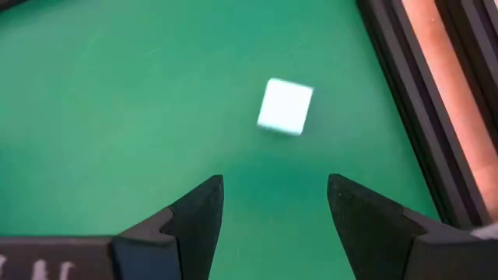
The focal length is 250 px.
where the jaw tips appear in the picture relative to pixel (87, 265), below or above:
Above.
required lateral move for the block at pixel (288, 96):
Right.
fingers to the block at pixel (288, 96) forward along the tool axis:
7.7 centimetres.
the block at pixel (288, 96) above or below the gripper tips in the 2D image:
Above.
